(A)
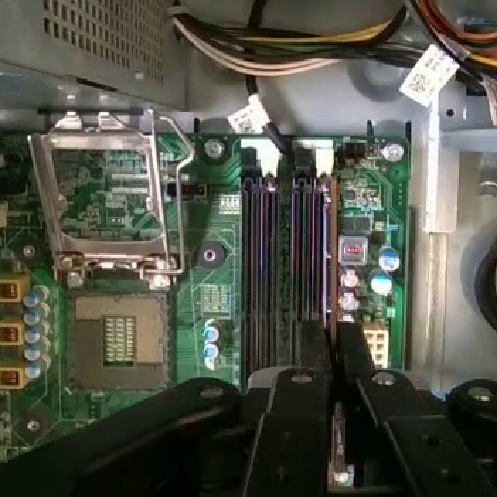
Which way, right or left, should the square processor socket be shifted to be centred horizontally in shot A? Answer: right
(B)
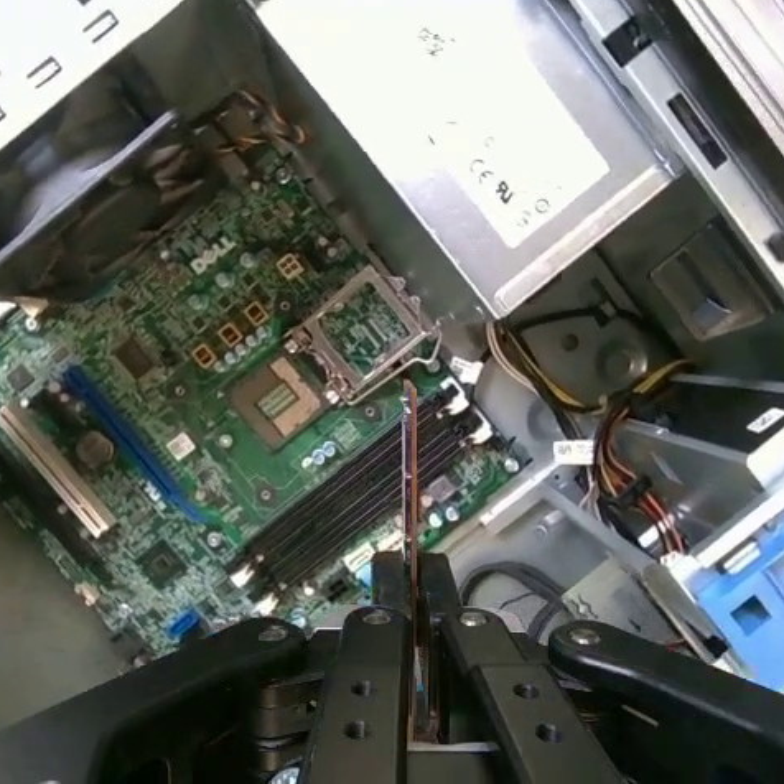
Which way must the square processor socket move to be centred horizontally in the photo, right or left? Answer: right
